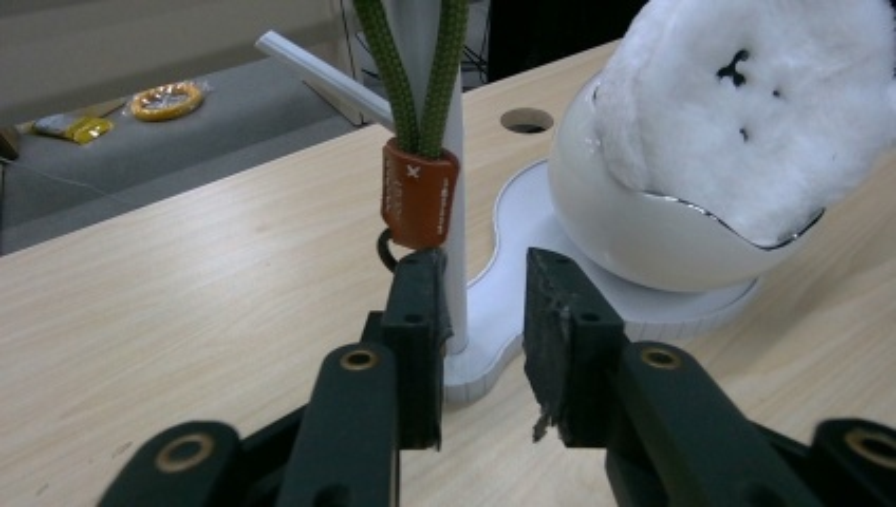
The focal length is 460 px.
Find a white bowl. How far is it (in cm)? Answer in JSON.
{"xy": [658, 239], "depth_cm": 20.3}
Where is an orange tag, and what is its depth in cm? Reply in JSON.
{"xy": [419, 178], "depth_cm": 13.3}
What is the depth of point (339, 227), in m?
0.33
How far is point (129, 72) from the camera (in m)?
1.26
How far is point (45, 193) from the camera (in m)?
1.51
